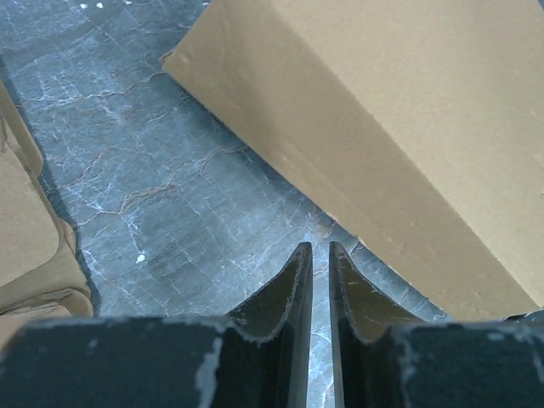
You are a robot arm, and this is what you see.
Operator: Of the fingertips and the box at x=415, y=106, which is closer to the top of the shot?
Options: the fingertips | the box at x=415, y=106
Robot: the box at x=415, y=106
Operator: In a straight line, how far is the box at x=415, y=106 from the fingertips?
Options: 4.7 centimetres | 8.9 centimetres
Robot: 8.9 centimetres
